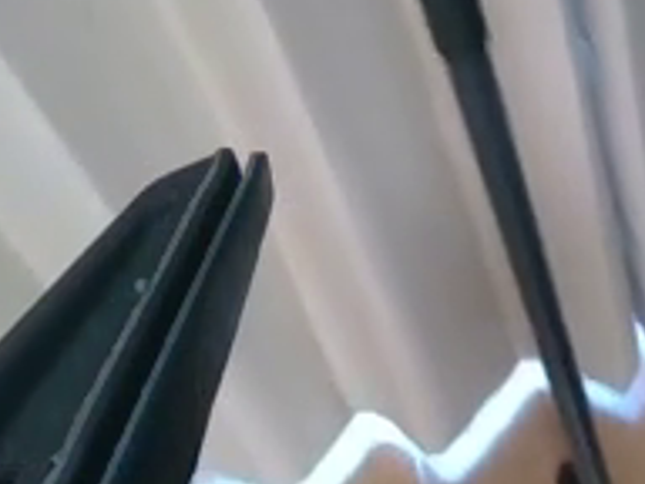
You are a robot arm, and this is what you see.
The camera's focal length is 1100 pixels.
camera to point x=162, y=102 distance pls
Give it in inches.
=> Roughly 30.0 inches from the viewpoint.
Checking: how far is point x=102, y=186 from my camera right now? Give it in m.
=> Close to 0.808 meters.
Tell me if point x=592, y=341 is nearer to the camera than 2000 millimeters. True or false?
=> true
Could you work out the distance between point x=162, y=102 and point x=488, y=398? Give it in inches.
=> I get 20.7 inches.
